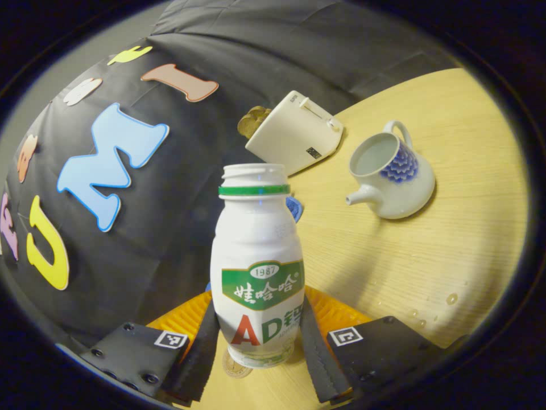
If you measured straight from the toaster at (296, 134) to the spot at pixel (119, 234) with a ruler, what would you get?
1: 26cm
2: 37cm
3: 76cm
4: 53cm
4
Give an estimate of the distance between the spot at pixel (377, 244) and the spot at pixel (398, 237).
3cm
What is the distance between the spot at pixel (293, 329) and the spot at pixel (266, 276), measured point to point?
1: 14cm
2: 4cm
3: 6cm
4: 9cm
3
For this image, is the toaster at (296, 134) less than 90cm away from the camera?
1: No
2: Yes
2
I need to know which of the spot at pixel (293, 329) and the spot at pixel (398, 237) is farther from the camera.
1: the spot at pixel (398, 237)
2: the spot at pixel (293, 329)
1
